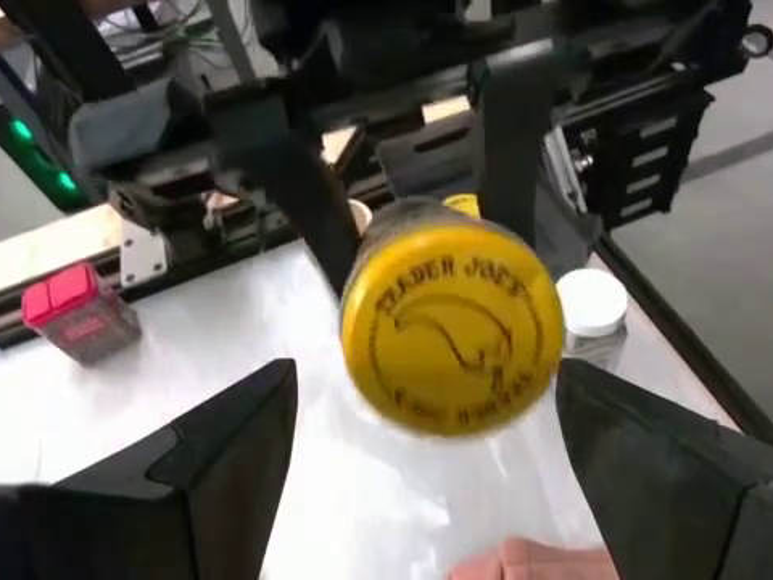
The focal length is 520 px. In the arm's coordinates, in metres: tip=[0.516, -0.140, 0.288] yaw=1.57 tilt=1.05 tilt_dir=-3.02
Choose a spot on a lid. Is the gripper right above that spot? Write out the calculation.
Lid: pixel (451, 308)
Where the gripper would land: (433, 387)
Gap right in the picture ≈ 0.006 m
Gap up in the picture ≈ 0.012 m
Picture right, in the arm's axes = (cos(yaw), sin(yaw)) = (cos(1.57), sin(1.57)) = (0.001, 1.000)
Picture up, in the arm's axes = (-sin(yaw), cos(yaw)) = (-1.000, 0.001)
Move = gap right × picture right + gap up × picture up = 0.006 × (0.001, 1.000) + 0.012 × (-1.000, 0.001) = (-0.012, 0.006) m
Goal = tip + move = (0.516, -0.140) + (-0.012, 0.006) = (0.504, -0.134) m
Length of the move = √((-0.012)² + 0.006²) = 0.013 m
Lined up (within 0.02 m)? 0.013 < 0.02, so yes
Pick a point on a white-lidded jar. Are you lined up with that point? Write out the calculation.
White-lidded jar: pixel (591, 290)
Where the gripper would land: (433, 387)
Gap right in the picture ≈ 0.085 m
Gap up in the picture ≈ 0.156 m
Picture right, in the arm's axes = (cos(yaw), sin(yaw)) = (cos(1.57), sin(1.57)) = (0.001, 1.000)
Picture up, in the arm's axes = (-sin(yaw), cos(yaw)) = (-1.000, 0.001)
Move = gap right × picture right + gap up × picture up = 0.085 × (0.001, 1.000) + 0.156 × (-1.000, 0.001) = (-0.156, 0.085) m
Goal = tip + move = (0.516, -0.140) + (-0.156, 0.085) = (0.360, -0.055) m
Length of the move = √((-0.156)² + 0.085²) = 0.178 m
Lined up (within 0.02 m)? 0.178 ≥ 0.02, so no
